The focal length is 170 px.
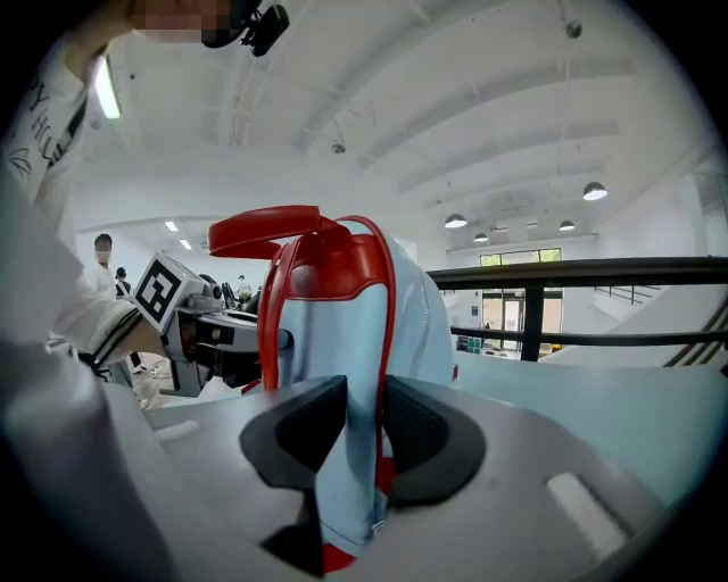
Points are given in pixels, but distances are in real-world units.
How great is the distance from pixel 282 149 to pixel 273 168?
0.57 m

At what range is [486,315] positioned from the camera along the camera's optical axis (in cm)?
793.7

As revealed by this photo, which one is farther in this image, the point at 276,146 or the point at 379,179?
the point at 379,179

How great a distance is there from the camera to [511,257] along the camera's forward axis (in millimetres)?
6607

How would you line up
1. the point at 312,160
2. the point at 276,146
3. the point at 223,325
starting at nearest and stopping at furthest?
the point at 223,325, the point at 276,146, the point at 312,160

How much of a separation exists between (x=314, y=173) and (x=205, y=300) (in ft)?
15.09

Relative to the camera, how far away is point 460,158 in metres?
3.54

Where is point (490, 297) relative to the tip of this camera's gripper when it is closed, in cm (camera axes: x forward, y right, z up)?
(773.7, 660.2, -33.3)

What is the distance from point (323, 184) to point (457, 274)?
460.5cm

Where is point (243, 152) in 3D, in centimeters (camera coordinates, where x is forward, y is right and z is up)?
(242.8, -237.4, 269.9)

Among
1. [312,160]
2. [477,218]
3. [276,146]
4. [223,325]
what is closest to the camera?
[223,325]

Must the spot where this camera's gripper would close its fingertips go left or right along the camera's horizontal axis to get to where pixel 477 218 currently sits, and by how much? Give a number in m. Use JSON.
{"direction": "right", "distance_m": 4.870}

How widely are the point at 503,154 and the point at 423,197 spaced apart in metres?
2.83

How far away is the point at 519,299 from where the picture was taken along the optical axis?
6.89 meters

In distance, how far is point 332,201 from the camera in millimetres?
4494

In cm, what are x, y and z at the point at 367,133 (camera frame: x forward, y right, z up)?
(284.4, 6.6, 324.7)

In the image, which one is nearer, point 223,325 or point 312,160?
point 223,325

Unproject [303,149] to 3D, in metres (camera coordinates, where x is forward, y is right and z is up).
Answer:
(2.899, -1.289, 2.942)

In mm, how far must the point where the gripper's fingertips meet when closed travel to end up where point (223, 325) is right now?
188

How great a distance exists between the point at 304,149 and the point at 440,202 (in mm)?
4536

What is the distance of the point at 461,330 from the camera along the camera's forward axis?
26.65 inches

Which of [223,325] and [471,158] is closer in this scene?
[223,325]

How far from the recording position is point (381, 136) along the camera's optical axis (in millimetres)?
2961

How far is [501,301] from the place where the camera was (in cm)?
749.6

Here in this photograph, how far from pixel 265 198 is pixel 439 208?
5.82m

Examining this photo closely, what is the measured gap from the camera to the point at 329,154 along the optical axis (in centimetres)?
320.9
